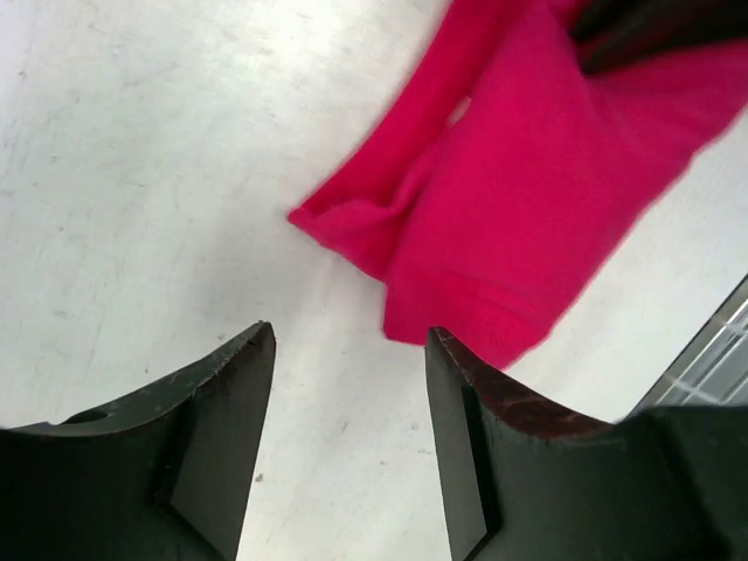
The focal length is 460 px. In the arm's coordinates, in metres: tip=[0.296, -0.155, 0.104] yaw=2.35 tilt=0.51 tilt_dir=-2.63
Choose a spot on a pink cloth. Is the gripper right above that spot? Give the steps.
Pink cloth: pixel (486, 216)
Where the gripper would land: (328, 246)
Error right in the image ~ 0.063 m
Error up in the image ~ 0.025 m
Image right, in the arm's axes = (cos(yaw), sin(yaw)) = (cos(2.35), sin(2.35)) = (-0.703, 0.711)
Image up, in the arm's axes = (-sin(yaw), cos(yaw)) = (-0.711, -0.703)
Move = error right * image right + error up * image up = 0.063 * (-0.703, 0.711) + 0.025 * (-0.711, -0.703) = (-0.062, 0.027) m
Goal = tip + move = (0.296, -0.155) + (-0.062, 0.027) = (0.234, -0.128) m
Length of the move = sqrt((-0.062)**2 + 0.027**2) = 0.068 m
Lined up (within 0.02 m)? 0.068 >= 0.02, so no
